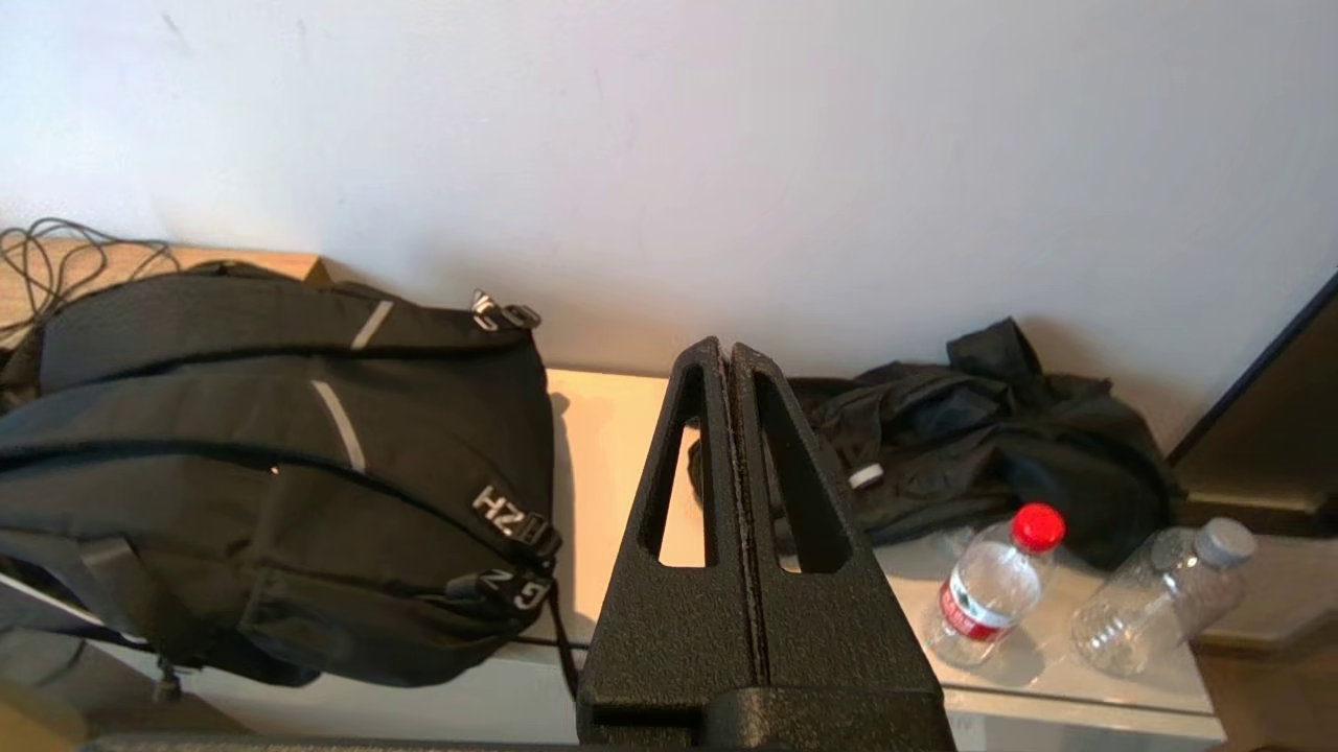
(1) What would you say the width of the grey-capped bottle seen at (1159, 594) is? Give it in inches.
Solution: 3.2
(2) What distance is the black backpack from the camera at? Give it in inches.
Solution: 18.3
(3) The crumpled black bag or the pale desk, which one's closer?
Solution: crumpled black bag
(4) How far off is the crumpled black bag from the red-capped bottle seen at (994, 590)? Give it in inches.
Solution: 6.0
